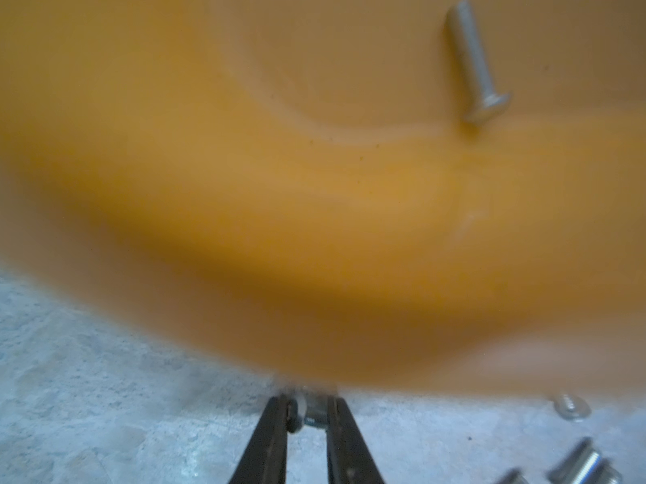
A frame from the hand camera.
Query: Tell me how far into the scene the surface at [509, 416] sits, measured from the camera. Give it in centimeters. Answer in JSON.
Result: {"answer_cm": 9.4}
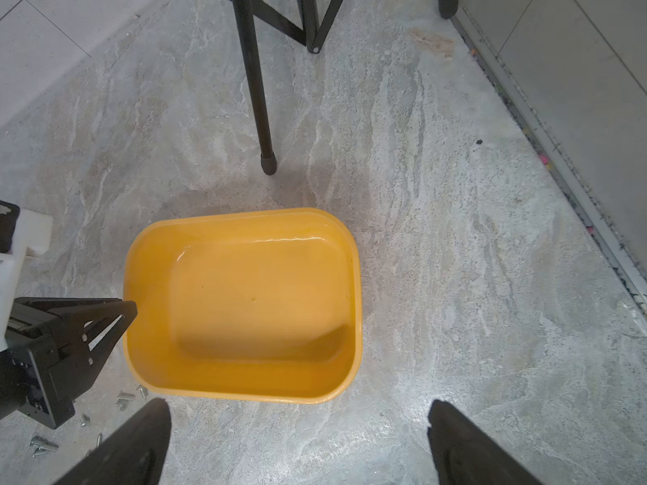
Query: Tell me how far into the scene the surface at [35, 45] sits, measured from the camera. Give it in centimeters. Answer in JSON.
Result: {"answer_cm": 36.9}
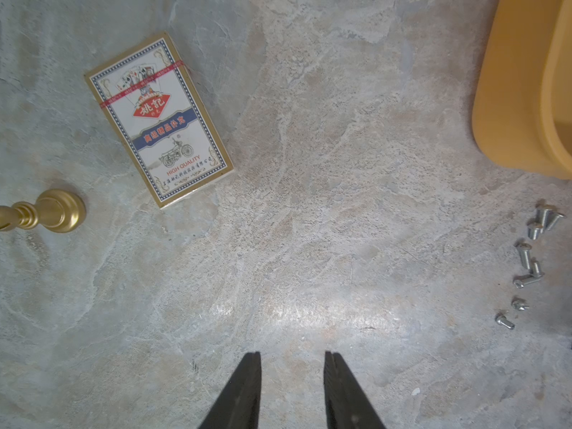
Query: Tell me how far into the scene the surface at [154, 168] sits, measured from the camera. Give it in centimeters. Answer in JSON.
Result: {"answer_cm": 16.3}
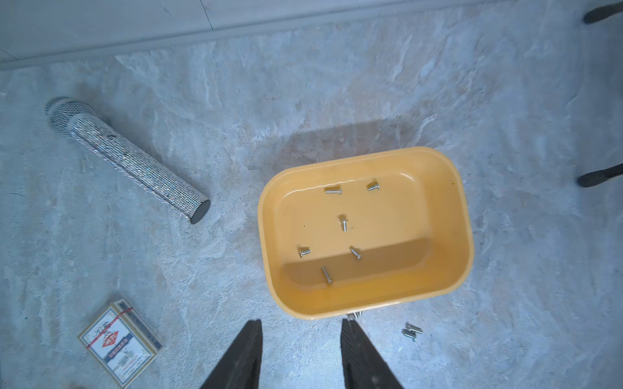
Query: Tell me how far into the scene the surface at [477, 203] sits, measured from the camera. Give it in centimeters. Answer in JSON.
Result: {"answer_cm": 31.1}
